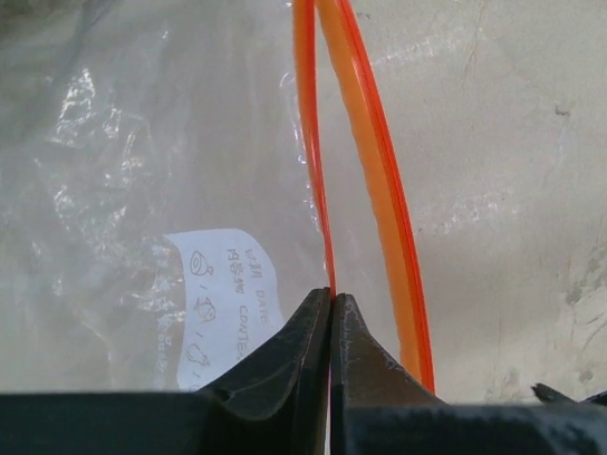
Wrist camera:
Query: distance between the surface at 184,132 and the surface at 281,449? No need to be exact. Say it as you would aloud.
Result: two hundred eighty-nine millimetres
Query: Work out how far the surface at 215,73 is from the camera's viewpoint. No need to be exact. Say it as you would aloud.
Result: three hundred eight millimetres
Query: What's the z-distance of the surface at 184,132 from the camera? No need to be exact. Say it as you would aloud.
Result: three hundred sixteen millimetres
Query: Camera-to-surface at 369,7 range? No need to be exact. Say it as you would aloud.
Result: three hundred five millimetres
Query: Calculate the distance from the surface at 442,211 to the surface at 369,7. No need to be exact. Say it as you would aloud.
Result: one hundred forty-nine millimetres
Query: How far is the surface at 281,449 from where the picture was taken? No need to be exact. Say it as you would aloud.
Result: forty-eight millimetres
Query: Camera-to-surface at 85,93 range? No need to be exact. Say it as you would aloud.
Result: three hundred five millimetres
